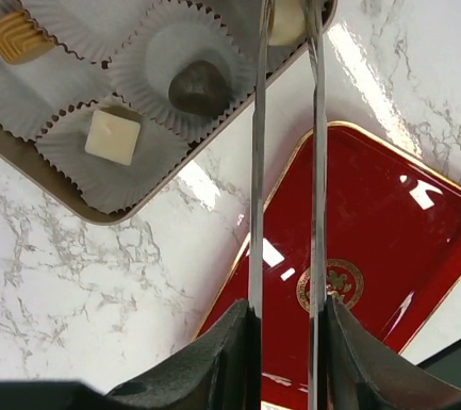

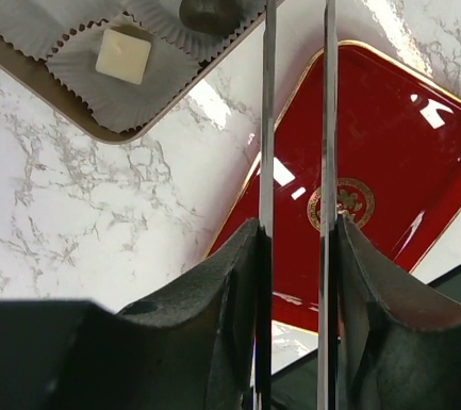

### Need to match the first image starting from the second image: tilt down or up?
Up.

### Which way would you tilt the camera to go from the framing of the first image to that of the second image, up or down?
Down.

